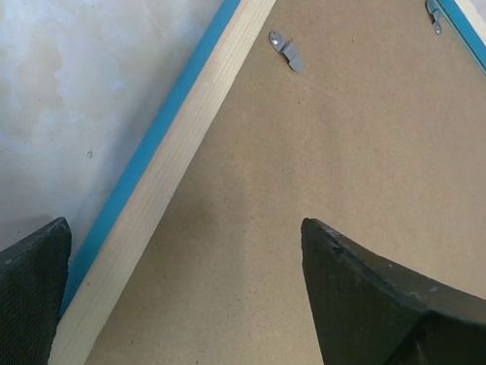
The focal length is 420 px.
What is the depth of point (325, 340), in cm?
12.3
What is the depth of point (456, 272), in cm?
28.5
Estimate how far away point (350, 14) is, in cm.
23.8
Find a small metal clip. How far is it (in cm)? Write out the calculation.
Location: (283, 45)
Edges: (271, 31), (302, 67)
Span in pixels = sqrt((302 - 271)**2 + (67 - 31)**2) = 48 px
Actual span ~ 2.5 cm
Depth = focal length * actual span / span in pixels = 420 * 2.5 / 48 = 21.9 cm
